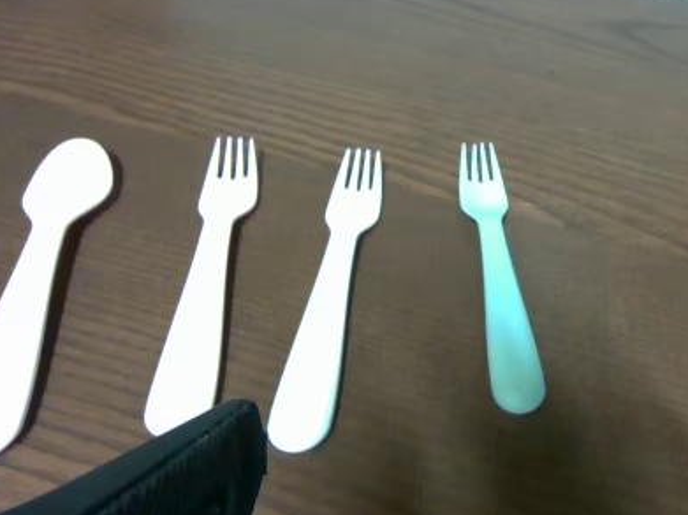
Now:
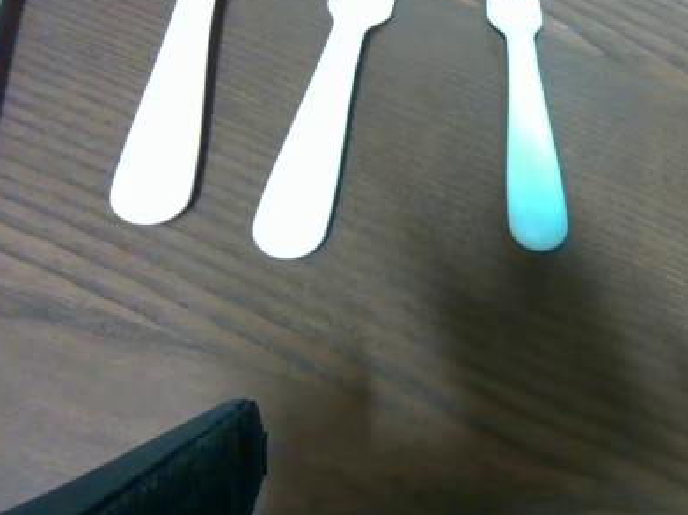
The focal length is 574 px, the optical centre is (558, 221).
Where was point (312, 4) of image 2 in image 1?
[312, 219]
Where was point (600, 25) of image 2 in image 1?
[560, 198]
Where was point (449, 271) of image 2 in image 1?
[443, 444]
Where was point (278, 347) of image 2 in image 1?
out of view
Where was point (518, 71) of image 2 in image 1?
[489, 252]
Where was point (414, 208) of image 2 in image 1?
[408, 389]
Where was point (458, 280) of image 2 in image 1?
[451, 452]
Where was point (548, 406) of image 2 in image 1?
out of view
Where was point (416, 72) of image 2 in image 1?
[403, 265]
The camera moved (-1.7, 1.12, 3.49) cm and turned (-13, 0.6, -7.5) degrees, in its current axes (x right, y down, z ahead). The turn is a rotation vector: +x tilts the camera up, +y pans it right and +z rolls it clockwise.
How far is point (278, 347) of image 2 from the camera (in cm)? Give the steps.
Match in image 1: out of view, so can't triangulate
Depth by eye ~ 17.3 cm
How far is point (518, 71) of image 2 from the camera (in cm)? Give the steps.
Match in image 1: (489, 252)
Lens distortion: small
Corrected for the turn = (489, 252) rotated by (13, -0.6, 7.5) degrees = (487, 111)
Shift in y = 111 - 71 = 40 px
Pixels from centre = 111 - 221 = -110 px
Depth = (focal length * move down - pixels from centre * move ahead) / shift = (574 * 1.12 - (-110) * 3.49) / 40 = (642.88 - (-383.9)) / 40 = 1026.78 / 40 = 25.7 cm
